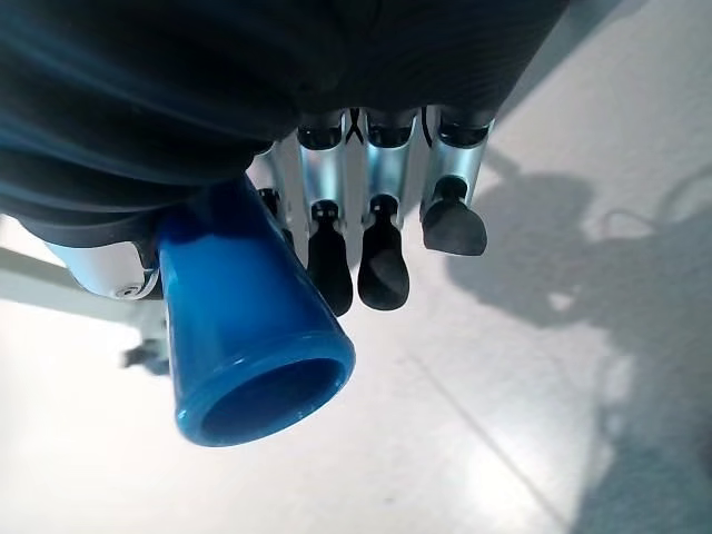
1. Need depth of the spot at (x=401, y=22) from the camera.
about 5.2 cm
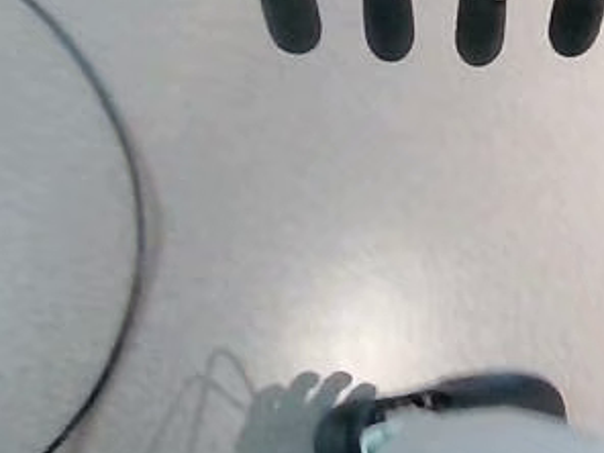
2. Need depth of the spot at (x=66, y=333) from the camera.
about 49.2 cm
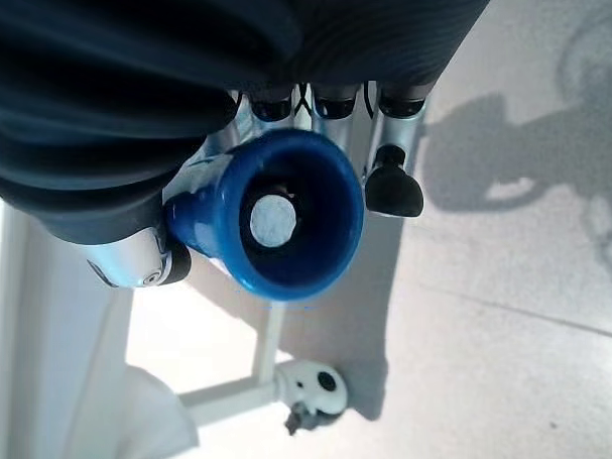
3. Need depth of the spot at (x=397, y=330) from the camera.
about 52.2 cm
